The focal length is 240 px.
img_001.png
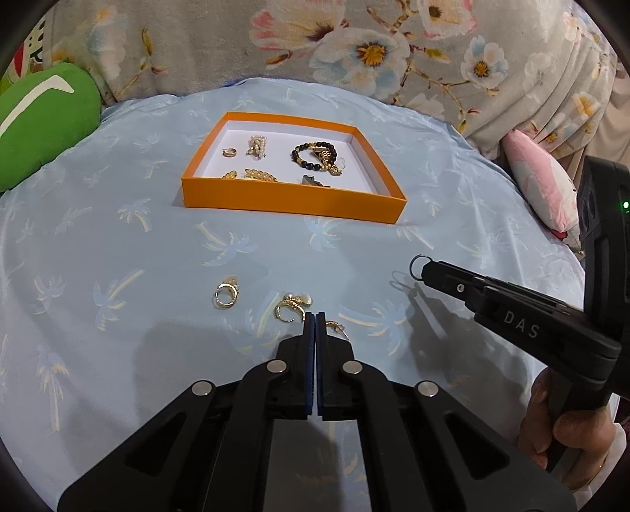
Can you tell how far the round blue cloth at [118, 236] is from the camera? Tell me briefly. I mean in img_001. Around 15.5cm.
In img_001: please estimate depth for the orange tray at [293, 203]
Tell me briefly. Looks like 20.7cm.
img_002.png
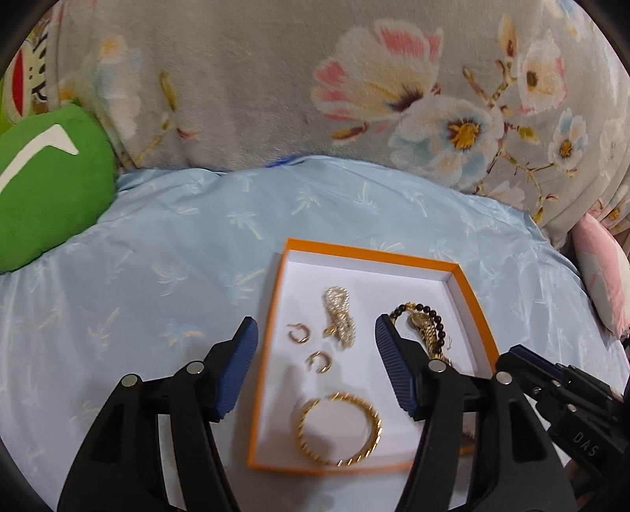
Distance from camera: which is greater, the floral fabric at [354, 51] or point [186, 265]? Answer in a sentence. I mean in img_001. I think the floral fabric at [354, 51].
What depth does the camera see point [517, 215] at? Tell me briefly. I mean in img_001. Somewhere near 40.1cm.
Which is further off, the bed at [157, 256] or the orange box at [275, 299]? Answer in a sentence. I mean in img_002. I'd go with the bed.
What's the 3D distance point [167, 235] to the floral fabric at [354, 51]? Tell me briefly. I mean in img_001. About 51.0cm apart.
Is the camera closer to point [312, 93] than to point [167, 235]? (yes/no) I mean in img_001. No.
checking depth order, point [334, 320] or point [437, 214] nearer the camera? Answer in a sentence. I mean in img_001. Point [334, 320] is closest.
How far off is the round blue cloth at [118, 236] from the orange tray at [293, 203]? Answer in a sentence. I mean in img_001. That's roughly 16.0cm.
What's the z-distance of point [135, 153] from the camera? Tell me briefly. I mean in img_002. About 31.5cm from the camera.
